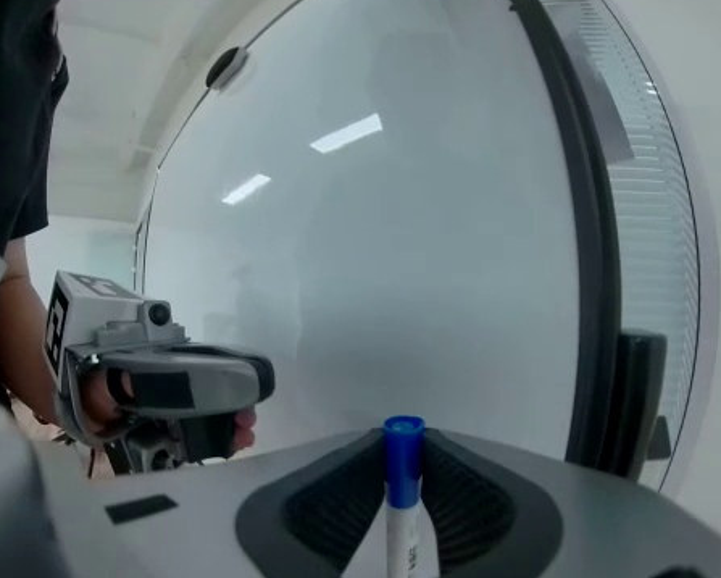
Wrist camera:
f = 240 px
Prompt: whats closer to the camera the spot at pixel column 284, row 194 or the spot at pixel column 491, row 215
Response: The spot at pixel column 491, row 215

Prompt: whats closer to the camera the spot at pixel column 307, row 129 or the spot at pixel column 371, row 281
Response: The spot at pixel column 371, row 281

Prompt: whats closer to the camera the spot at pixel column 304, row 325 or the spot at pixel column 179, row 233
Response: The spot at pixel column 304, row 325

